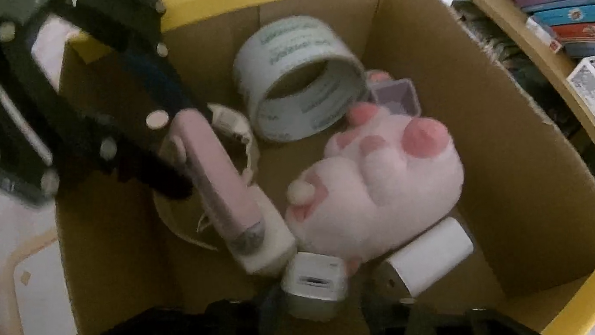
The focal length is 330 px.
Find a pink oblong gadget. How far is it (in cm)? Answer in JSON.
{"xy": [232, 209], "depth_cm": 13.7}
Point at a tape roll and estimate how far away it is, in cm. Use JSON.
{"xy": [287, 46], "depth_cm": 16.9}
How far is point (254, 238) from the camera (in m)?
0.145
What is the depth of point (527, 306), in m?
0.152
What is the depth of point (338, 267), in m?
0.156
